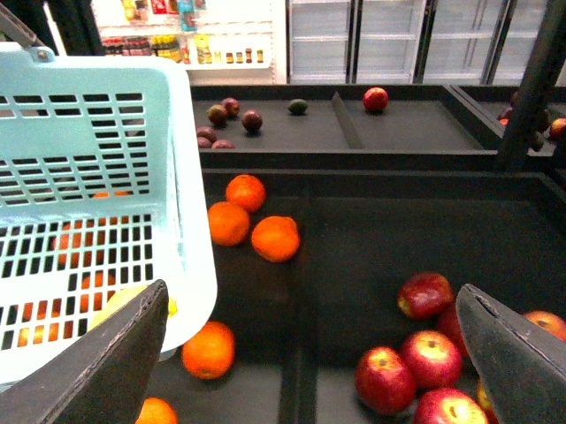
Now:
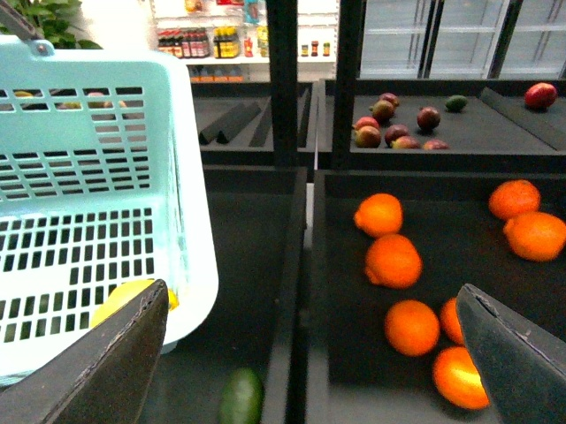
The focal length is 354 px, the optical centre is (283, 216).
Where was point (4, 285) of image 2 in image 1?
[4, 292]
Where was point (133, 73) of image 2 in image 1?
[133, 80]
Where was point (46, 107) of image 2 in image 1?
[46, 113]
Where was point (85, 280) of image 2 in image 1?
[84, 286]
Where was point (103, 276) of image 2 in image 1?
[102, 283]
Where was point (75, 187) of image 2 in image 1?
[75, 193]
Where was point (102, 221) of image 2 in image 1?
[101, 227]
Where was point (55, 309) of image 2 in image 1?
[53, 316]
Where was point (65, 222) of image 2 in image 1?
[64, 228]
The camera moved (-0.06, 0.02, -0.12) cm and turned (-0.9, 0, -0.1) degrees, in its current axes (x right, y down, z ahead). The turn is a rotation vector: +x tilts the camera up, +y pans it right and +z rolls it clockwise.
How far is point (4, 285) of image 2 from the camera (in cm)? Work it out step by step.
In image 1: (4, 292)
Lens distortion: small
Without the rotation = (4, 292) rotated by (0.9, 0, 0.1) degrees = (5, 286)
Shift in x = 5 - 4 = 1 px, too small to triangulate
Depth: about 38.1 cm
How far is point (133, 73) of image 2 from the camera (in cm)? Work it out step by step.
In image 1: (133, 80)
Lens distortion: small
Without the rotation = (133, 80) rotated by (0.9, 0, 0.1) degrees = (132, 73)
Shift in x = 132 - 133 = -1 px, too small to triangulate
Depth: about 34.3 cm
